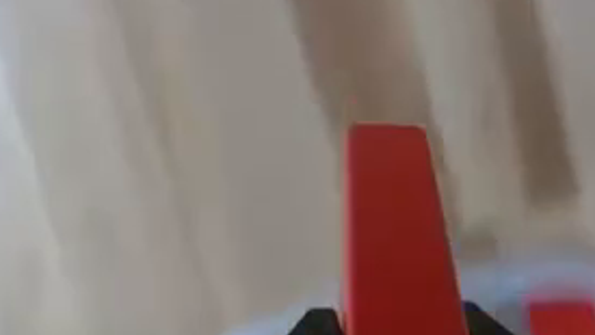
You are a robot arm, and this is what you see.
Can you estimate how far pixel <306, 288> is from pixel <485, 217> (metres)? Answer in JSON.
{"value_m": 0.076}
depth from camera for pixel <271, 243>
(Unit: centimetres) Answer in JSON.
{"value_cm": 28.2}
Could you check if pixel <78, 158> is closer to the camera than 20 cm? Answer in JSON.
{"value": false}
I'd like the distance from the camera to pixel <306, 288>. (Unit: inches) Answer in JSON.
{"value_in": 11.0}
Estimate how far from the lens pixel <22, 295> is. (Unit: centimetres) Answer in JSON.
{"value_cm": 32.2}
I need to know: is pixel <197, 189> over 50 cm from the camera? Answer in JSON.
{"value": false}
